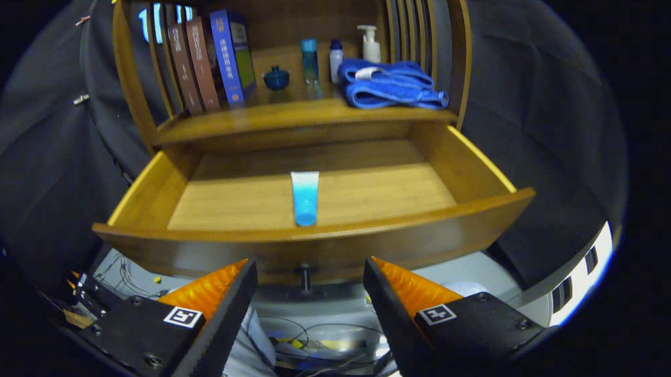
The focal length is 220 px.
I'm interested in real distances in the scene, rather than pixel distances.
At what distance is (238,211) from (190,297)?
0.900 feet

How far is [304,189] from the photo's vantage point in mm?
377

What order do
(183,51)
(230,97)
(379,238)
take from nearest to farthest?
(379,238)
(183,51)
(230,97)

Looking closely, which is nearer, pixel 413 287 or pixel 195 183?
pixel 413 287

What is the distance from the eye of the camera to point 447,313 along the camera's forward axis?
67 mm

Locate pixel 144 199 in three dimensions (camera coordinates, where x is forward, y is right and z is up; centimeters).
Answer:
(25.8, -30.3, -2.7)

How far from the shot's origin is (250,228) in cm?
31.4

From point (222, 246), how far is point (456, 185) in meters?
0.37

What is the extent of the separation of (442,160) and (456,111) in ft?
0.37

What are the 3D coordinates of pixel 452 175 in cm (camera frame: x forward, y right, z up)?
(36.5, 21.6, 2.4)

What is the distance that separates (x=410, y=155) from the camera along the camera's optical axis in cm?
46.9

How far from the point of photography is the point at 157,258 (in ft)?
0.62

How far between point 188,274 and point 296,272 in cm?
14.9

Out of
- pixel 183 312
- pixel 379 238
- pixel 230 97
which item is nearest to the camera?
pixel 183 312

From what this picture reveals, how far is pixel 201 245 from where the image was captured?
0.538ft

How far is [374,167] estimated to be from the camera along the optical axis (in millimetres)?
432

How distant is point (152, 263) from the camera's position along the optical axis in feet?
0.66

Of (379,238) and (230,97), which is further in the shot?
(230,97)

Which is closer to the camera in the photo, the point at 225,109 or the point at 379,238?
the point at 379,238

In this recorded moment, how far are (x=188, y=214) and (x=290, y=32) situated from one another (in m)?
0.59

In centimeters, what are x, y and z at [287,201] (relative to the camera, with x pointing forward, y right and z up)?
(36.1, -8.0, -2.6)

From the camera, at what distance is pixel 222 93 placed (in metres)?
0.45

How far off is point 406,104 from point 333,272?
344mm
